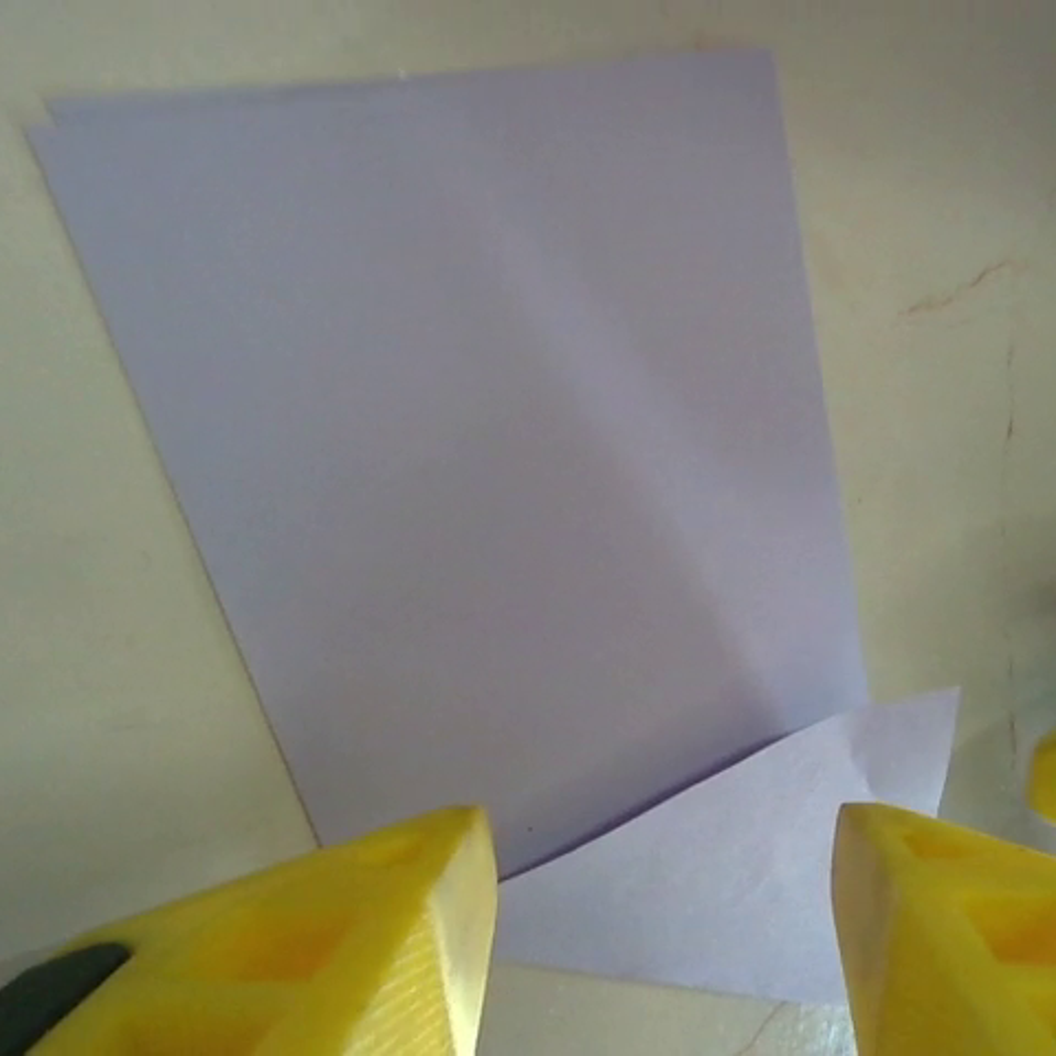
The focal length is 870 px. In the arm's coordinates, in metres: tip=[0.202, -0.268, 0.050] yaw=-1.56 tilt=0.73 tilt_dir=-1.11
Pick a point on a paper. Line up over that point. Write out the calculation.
Paper: at (463, 335)
Where the gripper would land: (495, 744)
Error right in the image ≈ -0.002 m
Error up in the image ≈ 0.057 m
Image right, in the arm's axes = (cos(yaw), sin(yaw)) = (cos(-1.56), sin(-1.56)) = (0.011, -1.000)
Image up, in the arm's axes = (-sin(yaw), cos(yaw)) = (1.000, 0.011)
Move = error right · image right + error up · image up = -0.002 · (0.011, -1.000) + 0.057 · (1.000, 0.011) = (0.057, 0.003) m
Goal = tip + move = (0.202, -0.268) + (0.057, 0.003) = (0.259, -0.265) m
Distance to move = √(0.057² + 0.003²) = 0.057 m
Lined up to begin with (within 0.02 m)? 0.057 ≥ 0.02, so no
